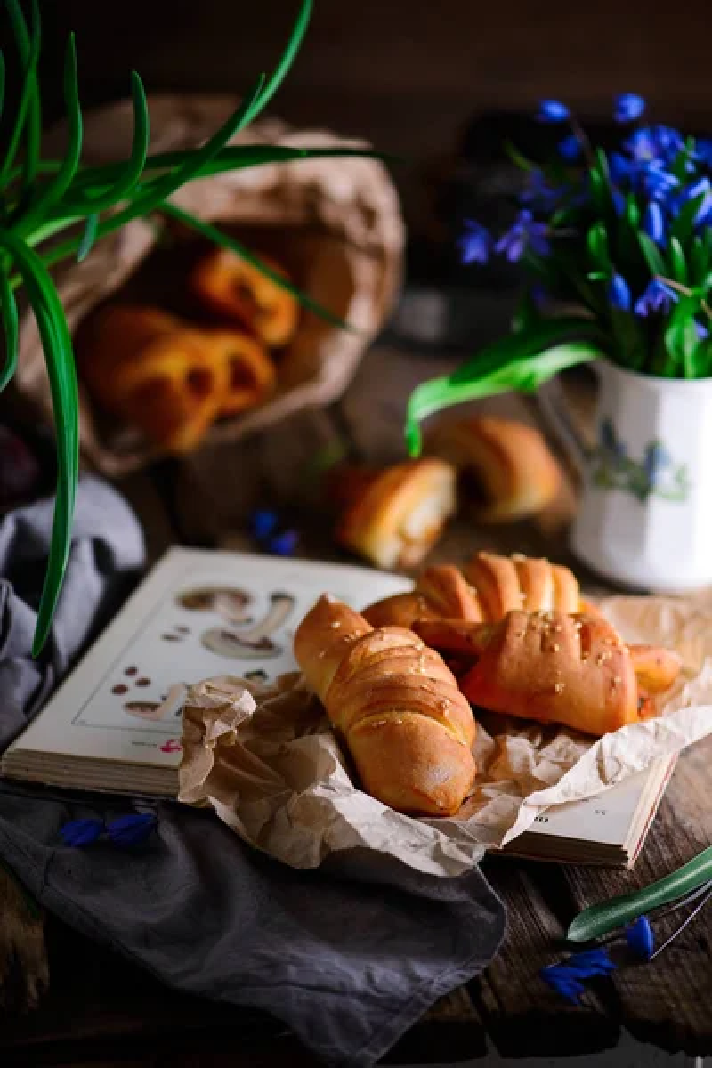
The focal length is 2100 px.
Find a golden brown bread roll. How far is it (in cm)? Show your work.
Pixel: (554, 668)
Endpoints: (417, 632), (666, 687)
Size in pixels = sqrt((666 - 417)^2 + (687 - 632)^2) = 255 px
Actual size: about 11.1 cm
Distance from the camera = focal length * actual size / size in pixels = 2100 * 11.1 / 255 = 91.4 cm
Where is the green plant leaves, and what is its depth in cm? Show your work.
Pixel: (504, 371)
Endpoints: (406, 415), (598, 328)
Size in pixels = sqrt((598 - 406)^2 + (415 - 328)^2) = 211 px
Actual size: about 10.9 cm
Distance from the camera = focal length * actual size / size in pixels = 2100 * 10.9 / 211 = 108.5 cm
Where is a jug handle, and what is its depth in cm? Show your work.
Pixel: (563, 424)
Endpoints: (545, 383), (582, 476)
Size in pixels = sqrt((582 - 545)^2 + (476 - 383)^2) = 100 px
Actual size: about 5.6 cm
Distance from the camera = focal length * actual size / size in pixels = 2100 * 5.6 / 100 = 117.6 cm
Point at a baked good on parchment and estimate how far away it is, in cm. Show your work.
Pixel: (390, 709)
Endpoints: (317, 602), (458, 809)
Size in pixels = sqrt((458 - 317)^2 + (809 - 602)^2) = 250 px
Actual size: about 10.4 cm
Distance from the camera = focal length * actual size / size in pixels = 2100 * 10.4 / 250 = 87.4 cm
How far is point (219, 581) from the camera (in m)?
1.075
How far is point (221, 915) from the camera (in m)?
0.838
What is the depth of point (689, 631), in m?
1.017
